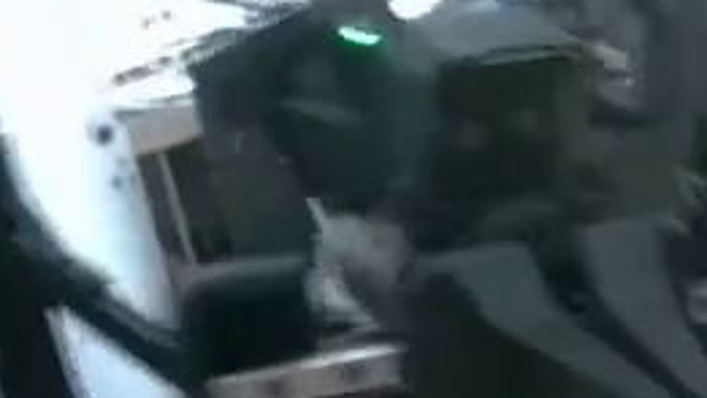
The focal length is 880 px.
Report the depth value at the spot at pixel (353, 342). (Unit: cm)
22.7 cm
What depth would a depth sensor at the camera report for the spot at pixel (627, 374) (cm)?
17.5 cm
Is the spot at pixel (50, 134) nearer the camera than the spot at pixel (545, 315) is? Answer yes or no.
No
What's the camera's distance to the spot at pixel (131, 347) (cm)?
47.5 cm
If I'm looking through this camera, how far away is the spot at pixel (283, 350) (cm)?
22.4 cm
Tell me the distance from the viewpoint to the spot at pixel (467, 291). (Unit: cm)
20.2 cm
How far apart, point to point, are the spot at pixel (467, 291) and the spot at pixel (50, 134) (cm)?
414.1 cm
